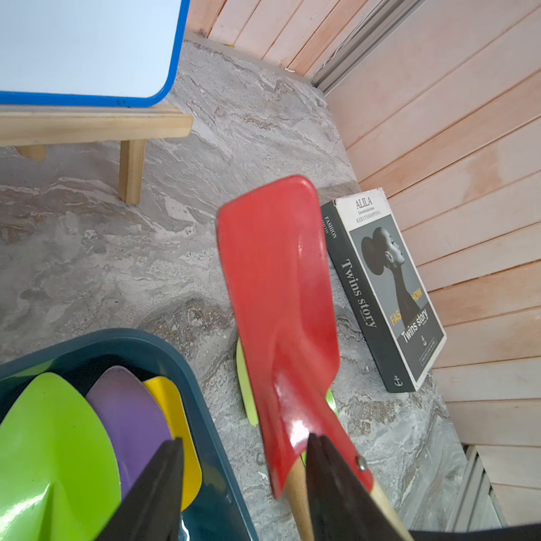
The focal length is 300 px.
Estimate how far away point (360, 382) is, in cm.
40.8
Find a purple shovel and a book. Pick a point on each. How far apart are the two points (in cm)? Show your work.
Purple shovel: pixel (128, 410), depth ≈ 19.4 cm
Book: pixel (392, 307), depth ≈ 43.9 cm
Difference across the image ≈ 29.1 cm
Depth difference = 43.9 − 19.4 = 24.5 cm
Total distance = √(difference across the image² + depth difference²) = √(29.1² + 24.5²) = 38.0 cm
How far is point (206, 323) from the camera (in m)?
0.28
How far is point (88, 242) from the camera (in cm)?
23.7
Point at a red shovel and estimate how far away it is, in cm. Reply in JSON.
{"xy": [269, 224], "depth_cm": 10.5}
